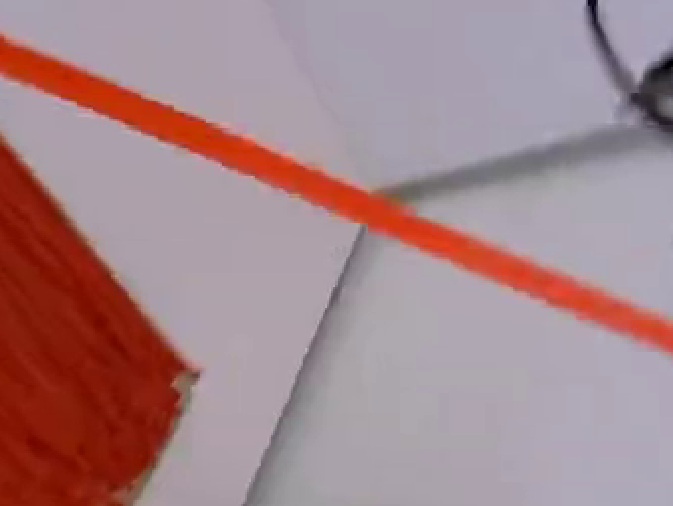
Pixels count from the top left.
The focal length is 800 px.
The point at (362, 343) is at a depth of 0.846 m.
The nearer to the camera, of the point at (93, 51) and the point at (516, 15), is the point at (93, 51).
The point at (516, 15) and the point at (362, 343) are 0.363 m apart.
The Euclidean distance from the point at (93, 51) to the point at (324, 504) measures 0.437 m.
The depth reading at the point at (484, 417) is 0.698 m.
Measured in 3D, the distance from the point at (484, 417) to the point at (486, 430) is 0.014 m.
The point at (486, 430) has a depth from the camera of 0.687 m.
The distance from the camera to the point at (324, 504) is 0.700 m.
